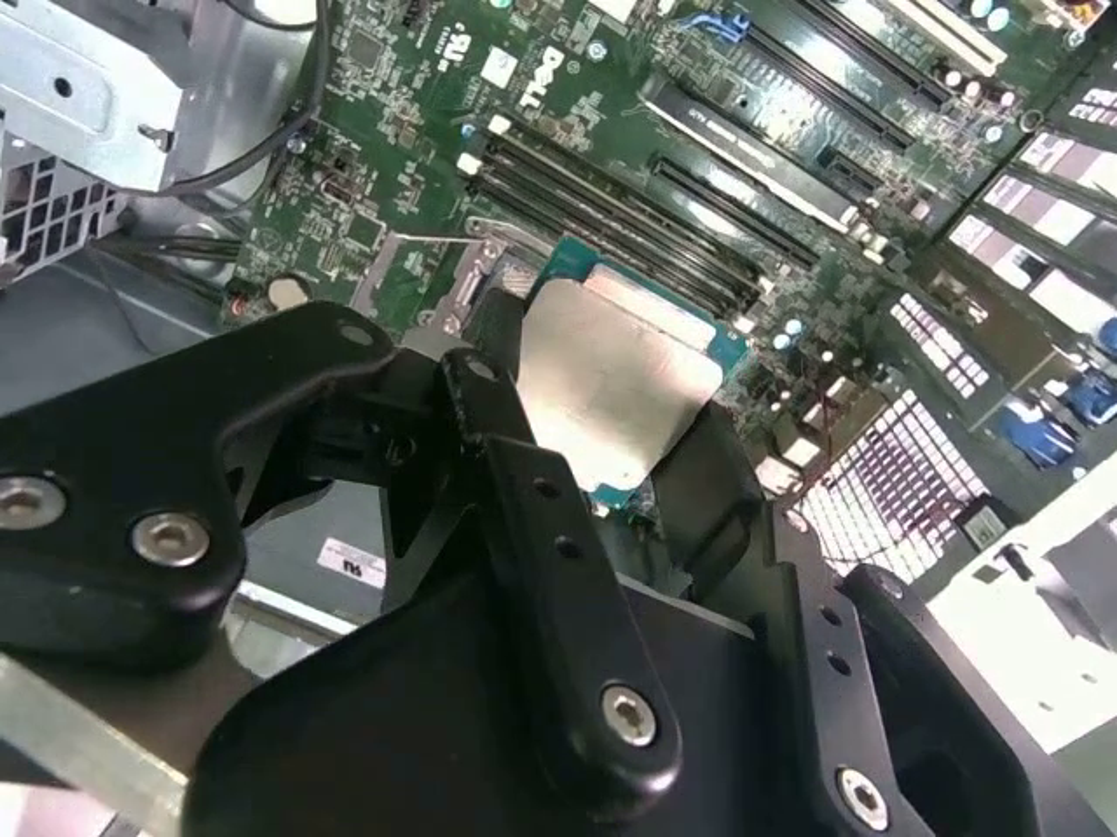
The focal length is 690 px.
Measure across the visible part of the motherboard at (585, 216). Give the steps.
Actual size ≈ 33.3 cm
Edges: (253, 216), (955, 216)
Apparent size = 955 − 253 = 702 px
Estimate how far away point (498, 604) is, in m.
0.076
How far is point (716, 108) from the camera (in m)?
0.299
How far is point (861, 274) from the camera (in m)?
0.336
